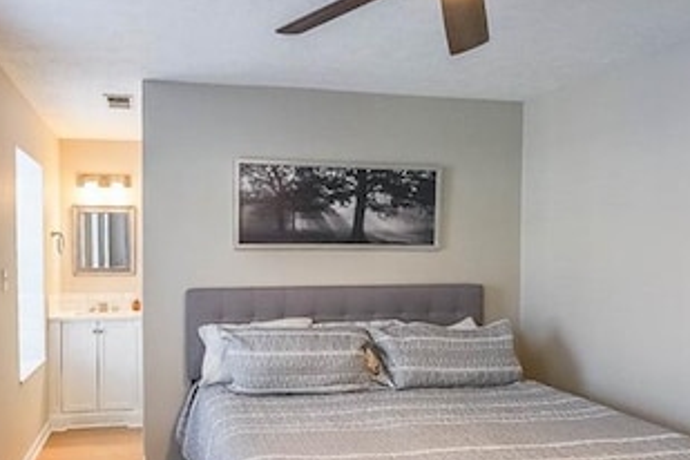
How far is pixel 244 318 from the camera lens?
10.8ft

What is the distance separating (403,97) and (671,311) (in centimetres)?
188

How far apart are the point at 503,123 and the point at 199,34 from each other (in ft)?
6.93

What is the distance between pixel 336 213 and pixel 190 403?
4.57ft

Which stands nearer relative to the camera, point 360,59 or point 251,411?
point 251,411

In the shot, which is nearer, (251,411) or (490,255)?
(251,411)

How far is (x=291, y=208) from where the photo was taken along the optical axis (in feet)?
11.3

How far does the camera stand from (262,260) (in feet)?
11.2

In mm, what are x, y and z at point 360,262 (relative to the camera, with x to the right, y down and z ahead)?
(75, 215, 3588)

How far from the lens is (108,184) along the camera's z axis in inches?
186

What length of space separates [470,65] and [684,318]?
1597mm

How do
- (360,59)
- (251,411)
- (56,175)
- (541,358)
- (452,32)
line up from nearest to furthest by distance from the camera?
(452,32) → (251,411) → (360,59) → (541,358) → (56,175)

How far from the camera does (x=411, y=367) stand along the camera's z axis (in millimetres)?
2908

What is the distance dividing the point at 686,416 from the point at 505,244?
1.47 m

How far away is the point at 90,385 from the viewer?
162 inches

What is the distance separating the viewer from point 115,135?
15.2ft

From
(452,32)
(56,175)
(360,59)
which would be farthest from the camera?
(56,175)

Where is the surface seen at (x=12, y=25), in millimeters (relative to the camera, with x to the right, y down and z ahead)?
(-1436, -867, 2444)

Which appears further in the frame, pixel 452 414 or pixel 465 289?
pixel 465 289

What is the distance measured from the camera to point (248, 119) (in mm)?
3420

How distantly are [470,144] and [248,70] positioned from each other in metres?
1.50

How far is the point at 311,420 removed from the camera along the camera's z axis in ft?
7.50

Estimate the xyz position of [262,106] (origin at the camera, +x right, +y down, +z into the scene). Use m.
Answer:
(-0.51, -0.71, 3.45)
